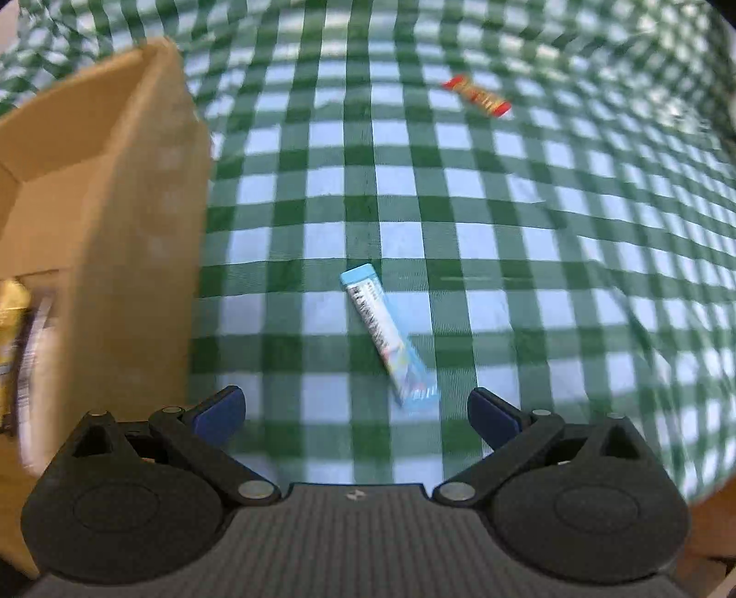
### how about the point at [242, 182], is it farther than 60 cm from the camera
Return a boolean.
False

### How much more remote from the camera is the point at [154, 83] than the point at [486, 537]?
10.6 cm.

### depth from camera for the point at [590, 384]
21.6 cm.

### From this vantage point, how far off is the point at [176, 515]?
4.6 cm.

### Camera distance of the point at [413, 80]?
31.1 cm.

### Depth reading at the point at [350, 338]?
22.8 cm.

### Estimate the distance that separates the point at [154, 83] and the point at [590, 384].
37.2 cm.

